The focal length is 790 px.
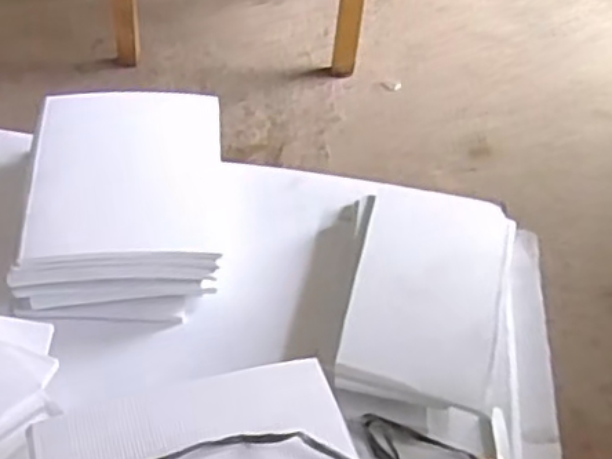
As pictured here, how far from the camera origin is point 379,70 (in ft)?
4.54

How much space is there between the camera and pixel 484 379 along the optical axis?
2.758ft

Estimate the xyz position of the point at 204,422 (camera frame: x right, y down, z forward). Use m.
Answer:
(-0.084, 0.154, 0.637)

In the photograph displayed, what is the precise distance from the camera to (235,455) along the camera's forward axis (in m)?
0.56

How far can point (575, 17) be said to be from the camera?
156.1 centimetres

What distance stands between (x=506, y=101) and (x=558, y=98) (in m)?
0.09

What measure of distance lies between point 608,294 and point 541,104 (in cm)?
40.2

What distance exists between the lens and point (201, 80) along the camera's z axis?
1341 millimetres

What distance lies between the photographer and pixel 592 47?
1.49 m

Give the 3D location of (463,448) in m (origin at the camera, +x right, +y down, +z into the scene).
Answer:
(0.161, 0.227, 0.850)

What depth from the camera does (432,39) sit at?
145.2 centimetres

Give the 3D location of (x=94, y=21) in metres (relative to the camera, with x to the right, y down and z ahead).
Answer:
(-0.394, -0.385, 1.419)

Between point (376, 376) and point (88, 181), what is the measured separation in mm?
409

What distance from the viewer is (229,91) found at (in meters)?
1.33

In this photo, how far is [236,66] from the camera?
1367 mm
